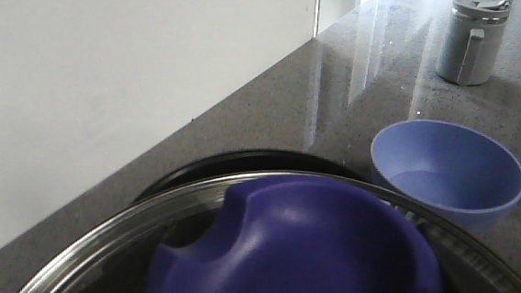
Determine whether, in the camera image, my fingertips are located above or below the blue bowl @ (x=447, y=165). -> below
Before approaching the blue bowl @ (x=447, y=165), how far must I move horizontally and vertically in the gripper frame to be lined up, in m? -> right: 0.182 m, then down: 0.153 m
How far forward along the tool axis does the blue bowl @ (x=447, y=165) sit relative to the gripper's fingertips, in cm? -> approx. 37.4 cm
